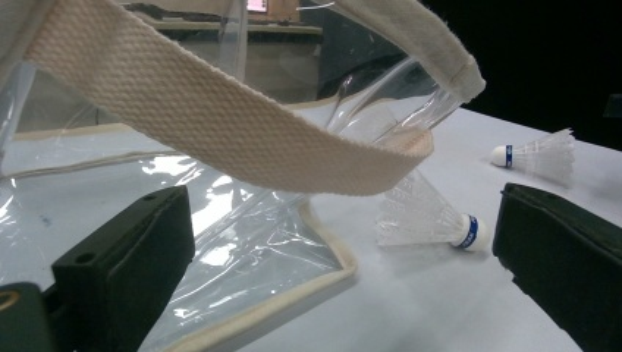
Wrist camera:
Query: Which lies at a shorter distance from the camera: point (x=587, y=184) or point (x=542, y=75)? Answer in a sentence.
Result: Point (x=587, y=184) is nearer.
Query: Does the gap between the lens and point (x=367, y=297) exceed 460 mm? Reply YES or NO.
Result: NO
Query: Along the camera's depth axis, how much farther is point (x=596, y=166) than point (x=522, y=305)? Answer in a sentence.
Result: Point (x=596, y=166) is farther by 223 mm.
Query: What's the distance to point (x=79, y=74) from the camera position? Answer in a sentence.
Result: It's about 75 mm away.
